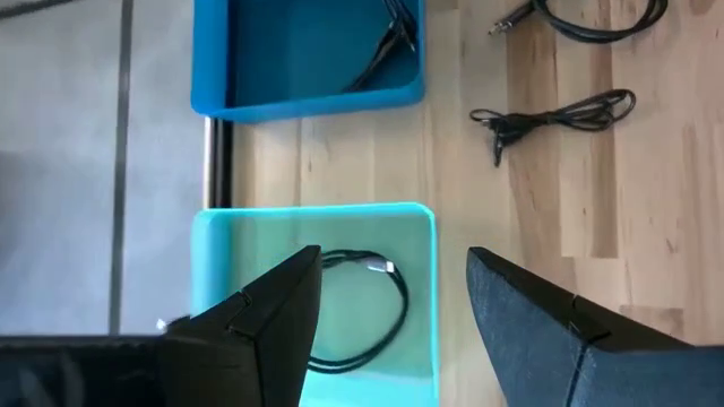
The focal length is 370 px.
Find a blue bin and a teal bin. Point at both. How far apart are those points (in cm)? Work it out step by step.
Blue bin: pixel (306, 41), depth ≈ 43.0 cm
Teal bin: pixel (244, 239), depth ≈ 43.9 cm
Difference across the image ≈ 24.6 cm
Depth difference = 43.9 - 43.0 = 0.9 cm
Distance = sqrt(difference across the image^2 + depth difference^2) = sqrt(24.6^2 + 0.9^2) = 24.6 cm
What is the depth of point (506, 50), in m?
0.357
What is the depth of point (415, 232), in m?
0.374
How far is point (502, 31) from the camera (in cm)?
35.9
